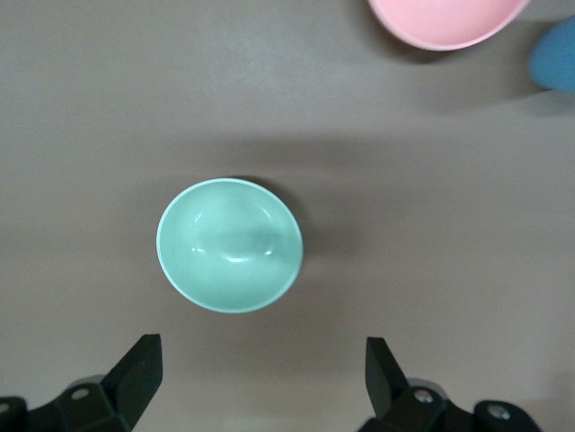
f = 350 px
Getting the fingertips onto the pink bowl at pixel (429, 24) requires moving 13 cm right, 21 cm up and 15 cm forward.
Getting the fingertips onto the small pale mint-green bowl at pixel (230, 243) requires moving 5 cm left, 1 cm up and 21 cm forward.
